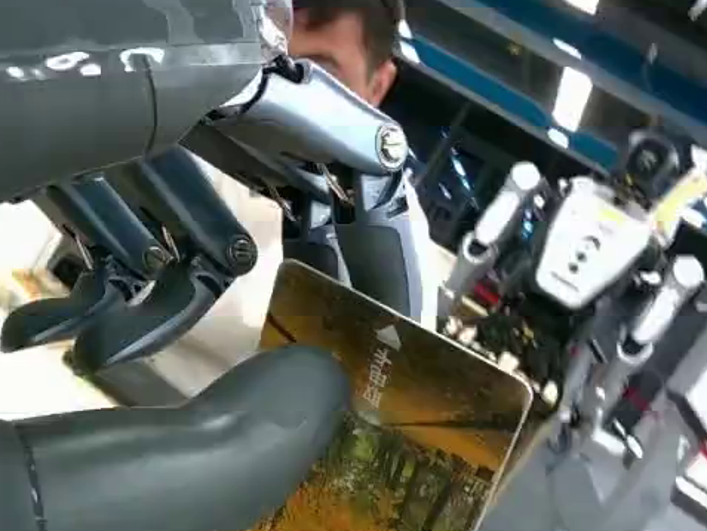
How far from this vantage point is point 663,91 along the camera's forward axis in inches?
136.92

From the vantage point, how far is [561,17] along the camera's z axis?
3.612 m

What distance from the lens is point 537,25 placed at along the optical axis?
11.904 ft

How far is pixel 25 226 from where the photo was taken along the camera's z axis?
63.2 centimetres

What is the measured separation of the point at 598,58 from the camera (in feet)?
11.680

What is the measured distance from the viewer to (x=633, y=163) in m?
1.949

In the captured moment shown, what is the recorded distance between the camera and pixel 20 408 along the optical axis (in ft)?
1.535

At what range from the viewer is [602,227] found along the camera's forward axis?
184.1cm

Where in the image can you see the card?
(383, 482)
